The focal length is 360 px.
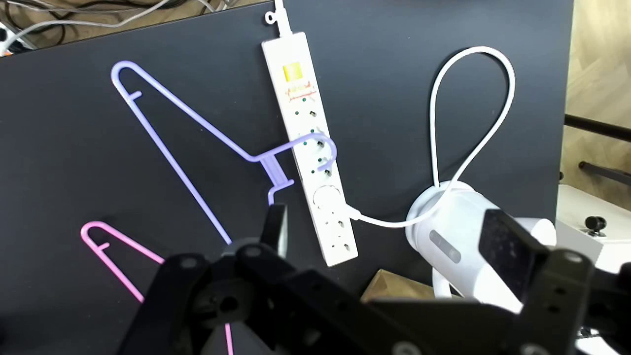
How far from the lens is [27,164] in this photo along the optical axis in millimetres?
426

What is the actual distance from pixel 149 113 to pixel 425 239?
41.6cm

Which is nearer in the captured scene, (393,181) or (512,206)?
(393,181)

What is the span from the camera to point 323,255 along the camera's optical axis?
542 mm

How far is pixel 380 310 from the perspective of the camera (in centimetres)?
9.0

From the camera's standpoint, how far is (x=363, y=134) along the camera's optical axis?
0.520 meters

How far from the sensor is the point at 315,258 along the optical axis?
0.576 meters

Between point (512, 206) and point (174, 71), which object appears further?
point (512, 206)

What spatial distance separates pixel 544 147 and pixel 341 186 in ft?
1.220

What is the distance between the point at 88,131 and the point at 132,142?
4.8cm

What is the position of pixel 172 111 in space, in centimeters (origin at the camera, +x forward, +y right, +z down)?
(44.4, -17.7, -8.4)

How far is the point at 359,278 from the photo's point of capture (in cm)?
61.5

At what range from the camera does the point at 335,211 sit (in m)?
0.522

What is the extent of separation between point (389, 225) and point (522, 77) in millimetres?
303

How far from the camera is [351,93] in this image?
49.4 cm

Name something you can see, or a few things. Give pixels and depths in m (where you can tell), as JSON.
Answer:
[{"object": "dark table", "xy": [374, 98], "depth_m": 0.504}, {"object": "blue coat hanger", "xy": [273, 169]}, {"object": "white power strip", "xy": [305, 122], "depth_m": 0.467}]

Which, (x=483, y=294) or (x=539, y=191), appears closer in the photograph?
(x=483, y=294)

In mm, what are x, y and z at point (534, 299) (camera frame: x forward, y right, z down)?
(88, 53, 29)
